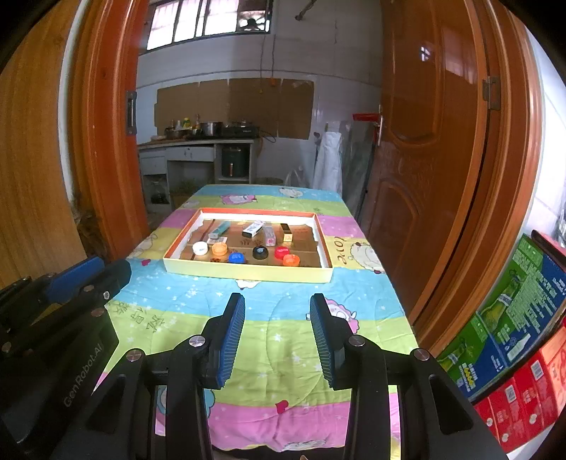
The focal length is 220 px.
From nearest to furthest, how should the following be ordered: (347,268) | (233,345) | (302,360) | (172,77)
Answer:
(233,345)
(302,360)
(347,268)
(172,77)

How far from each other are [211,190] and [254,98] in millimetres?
1742

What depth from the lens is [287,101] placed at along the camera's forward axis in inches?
76.41

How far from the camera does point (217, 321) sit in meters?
0.094

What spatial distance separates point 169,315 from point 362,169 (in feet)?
5.708

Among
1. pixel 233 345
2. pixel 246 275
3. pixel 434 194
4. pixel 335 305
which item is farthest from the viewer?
pixel 434 194

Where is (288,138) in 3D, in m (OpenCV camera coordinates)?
(0.104, -1.105, 2.146)

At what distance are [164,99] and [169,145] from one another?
0.867 metres

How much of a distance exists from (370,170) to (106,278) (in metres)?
1.407

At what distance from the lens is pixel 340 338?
8.2 cm

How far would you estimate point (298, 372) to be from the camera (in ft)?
0.750

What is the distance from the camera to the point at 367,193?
50.74 inches

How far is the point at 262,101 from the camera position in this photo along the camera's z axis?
6.385ft

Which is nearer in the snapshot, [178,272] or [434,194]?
[178,272]

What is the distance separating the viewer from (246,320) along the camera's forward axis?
0.295 m

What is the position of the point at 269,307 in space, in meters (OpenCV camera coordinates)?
(-0.014, 0.099, 0.320)

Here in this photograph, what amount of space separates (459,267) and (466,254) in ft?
0.154

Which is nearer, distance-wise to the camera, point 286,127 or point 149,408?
point 149,408

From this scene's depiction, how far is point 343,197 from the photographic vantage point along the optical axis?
1.824 metres

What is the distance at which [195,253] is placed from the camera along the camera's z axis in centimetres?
41.6

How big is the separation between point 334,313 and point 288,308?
0.071 m

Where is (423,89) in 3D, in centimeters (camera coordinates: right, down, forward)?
(53.9, -57.0, 52.9)

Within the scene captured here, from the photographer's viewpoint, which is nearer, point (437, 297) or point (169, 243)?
point (169, 243)
